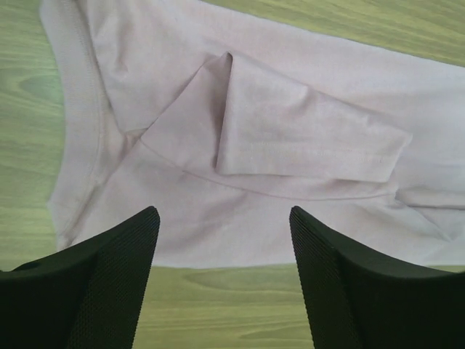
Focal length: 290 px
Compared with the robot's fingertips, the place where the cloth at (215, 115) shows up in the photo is higher.
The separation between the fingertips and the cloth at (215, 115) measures 10 cm.
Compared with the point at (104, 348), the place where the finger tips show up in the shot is higher.
